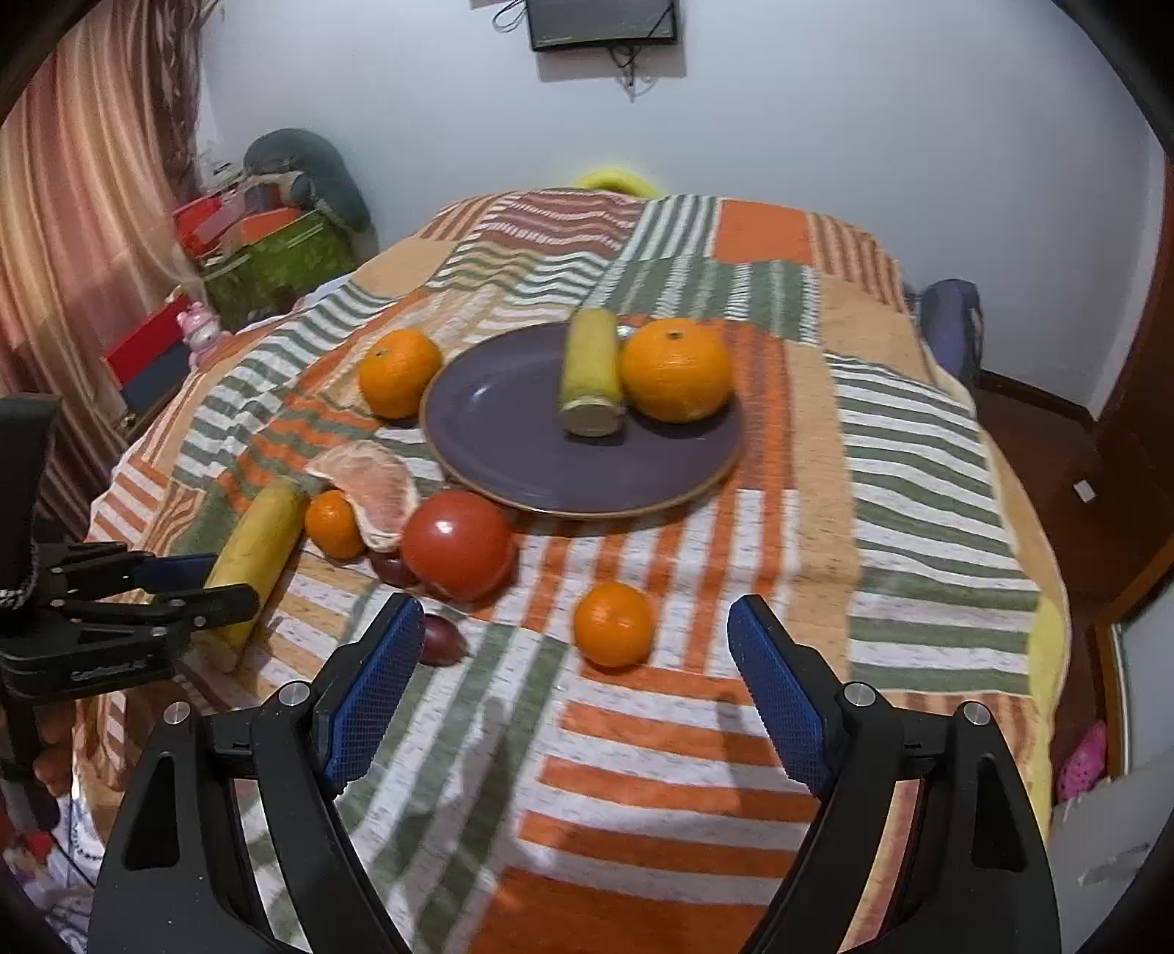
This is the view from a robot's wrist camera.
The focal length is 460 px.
1. A robot computes the horizontal offset from the small orange tangerine located at 613,624 to the pale pink pomelo segment in image pixels, with x increasing rightward. Is that offset positive or negative?
negative
2. Which way do you tap the red tomato-like fruit located at 459,544, left or right in this view, to open the gap between it and the large orange located at 676,371?
left
3. To start with the leftmost of the two items in the image, which should the arm pick up, the red tomato-like fruit located at 459,544 or the large orange located at 676,371?
the red tomato-like fruit
4. When the pale pink pomelo segment is dragged toward the photo's centre, which side of it leads, left or right?
right
5. If the screen darkens row by row starting at the bottom, which of the large orange located at 676,371 or the small dark plum-like fruit located at 445,639 goes dark first?
the small dark plum-like fruit
